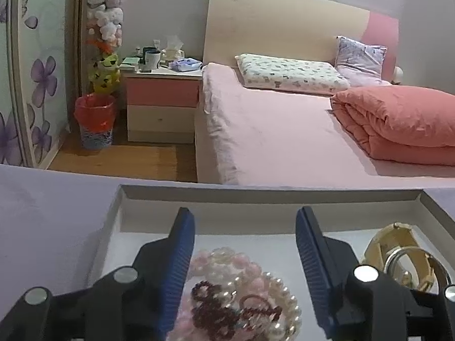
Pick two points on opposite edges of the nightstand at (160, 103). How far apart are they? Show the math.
True size ~ 45.7 cm
Endpoints: (158, 142), (162, 67)
Size in pixels = sqrt((162 - 158)**2 + (142 - 67)**2) = 75 px
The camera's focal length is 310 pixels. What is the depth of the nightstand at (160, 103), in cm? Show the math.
Depth = focal length * true size / size in pixels = 310 * 45.7 / 75 = 188.9 cm
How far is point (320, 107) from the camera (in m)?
1.577
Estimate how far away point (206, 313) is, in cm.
17.0
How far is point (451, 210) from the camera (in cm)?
33.6
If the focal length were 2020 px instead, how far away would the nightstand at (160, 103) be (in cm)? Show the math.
Depth = focal length * true size / size in pixels = 2020 * 45.7 / 75 = 1230.9 cm
